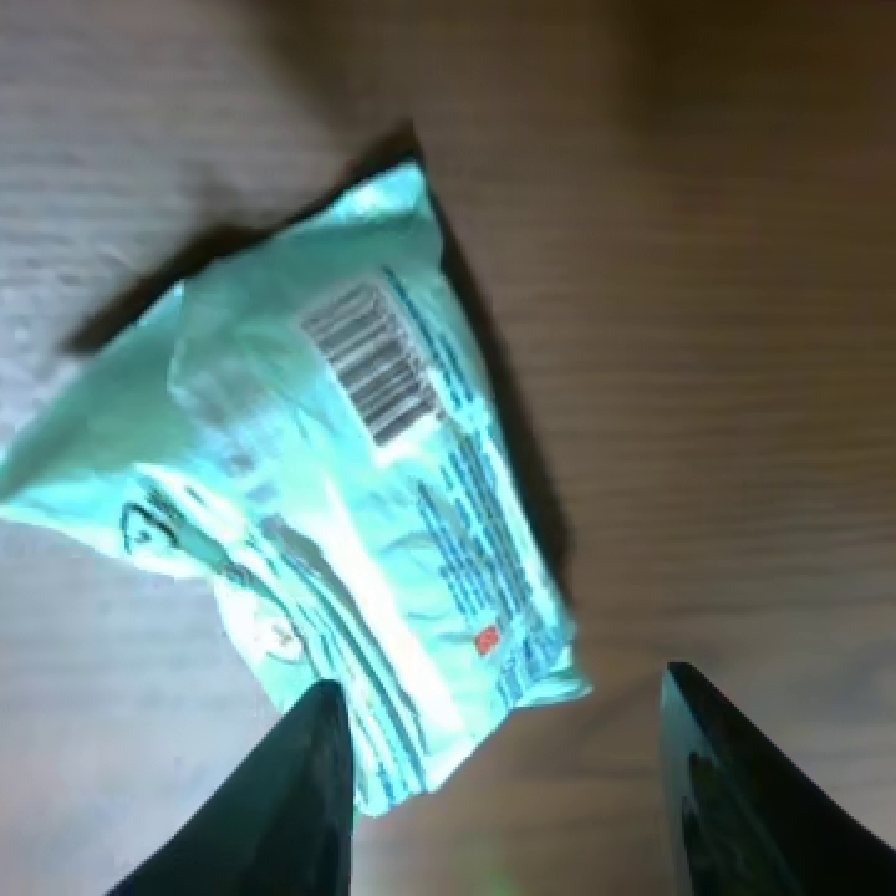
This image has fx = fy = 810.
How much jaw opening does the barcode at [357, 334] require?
approximately 0.5 inches

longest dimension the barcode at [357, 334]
approximately 1.0 inches

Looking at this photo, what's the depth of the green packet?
approximately 4.9 inches

